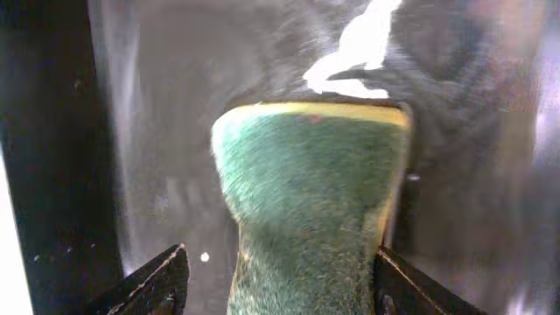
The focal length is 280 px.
> Aligning with the black tray seen at column 52, row 131. Lateral correction? Vertical correction (meters)? Roughly is fine.
0.08 metres left; 0.04 metres up
> Compute the depth of the black tray seen at column 52, row 131 in camera coordinates. Measure in meters. Roughly is fine.
Approximately 0.10 metres
> Need to align with the green sponge seen at column 311, row 192: what's my horizontal and vertical correction (meters)? Roughly is fine.
0.01 metres right; 0.02 metres up
> What's the depth to the green sponge seen at column 311, row 192 (meters)? Roughly is fine.
Approximately 0.09 metres
